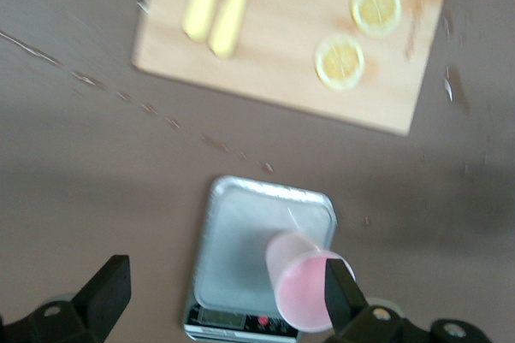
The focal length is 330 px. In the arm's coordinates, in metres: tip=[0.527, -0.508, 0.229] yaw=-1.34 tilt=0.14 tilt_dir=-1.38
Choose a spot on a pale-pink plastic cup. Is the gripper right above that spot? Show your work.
Pale-pink plastic cup: pixel (294, 258)
Going straight down, the gripper lands at: (213, 189)
Offset right in the image ≈ 0.066 m
Offset up in the image ≈ -0.046 m
Image right, in the arm's axes = (cos(yaw), sin(yaw)) = (cos(-1.34), sin(-1.34)) = (0.229, -0.973)
Image up, in the arm's axes = (-sin(yaw), cos(yaw)) = (0.973, 0.229)
Move = offset right × image right + offset up × image up = 0.066 × (0.229, -0.973) + (-0.046) × (0.973, 0.229) = (-0.030, -0.075) m
Target = tip + move = (0.527, -0.508) + (-0.030, -0.075) = (0.497, -0.583) m
Length of the move = √((-0.030)² + (-0.075)²) = 0.081 m
Lined up (within 0.02 m)? 0.081 ≥ 0.02, so no
